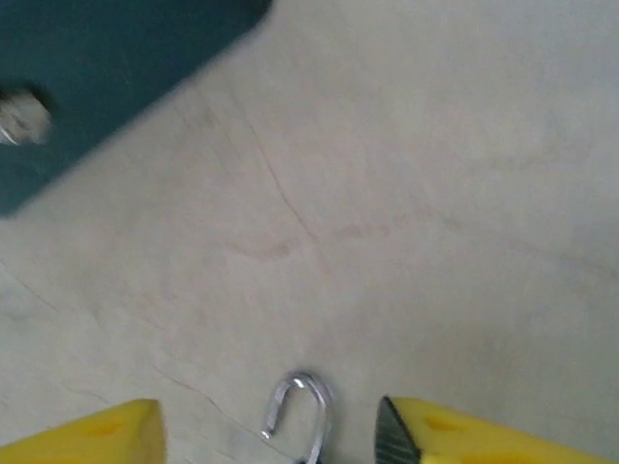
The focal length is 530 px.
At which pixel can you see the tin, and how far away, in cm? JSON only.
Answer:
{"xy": [110, 26], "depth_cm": 14.2}

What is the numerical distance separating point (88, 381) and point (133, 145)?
95mm

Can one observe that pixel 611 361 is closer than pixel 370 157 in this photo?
Yes

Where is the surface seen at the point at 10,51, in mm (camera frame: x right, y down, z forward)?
(-82, -50, 136)

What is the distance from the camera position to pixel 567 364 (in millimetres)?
126

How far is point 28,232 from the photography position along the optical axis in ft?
0.738

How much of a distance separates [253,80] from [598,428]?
0.440ft

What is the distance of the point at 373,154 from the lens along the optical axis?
15.1 centimetres

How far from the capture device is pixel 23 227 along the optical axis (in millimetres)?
227

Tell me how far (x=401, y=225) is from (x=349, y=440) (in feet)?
0.204

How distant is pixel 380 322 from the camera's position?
14.7 centimetres

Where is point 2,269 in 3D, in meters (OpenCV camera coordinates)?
(-0.144, 0.018, 0.233)

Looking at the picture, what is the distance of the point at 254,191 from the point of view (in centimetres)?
16.9

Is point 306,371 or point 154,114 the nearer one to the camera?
point 306,371

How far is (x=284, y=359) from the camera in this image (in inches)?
6.32

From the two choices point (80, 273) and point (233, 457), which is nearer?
point (233, 457)

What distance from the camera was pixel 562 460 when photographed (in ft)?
0.232

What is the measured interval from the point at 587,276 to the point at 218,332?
107mm
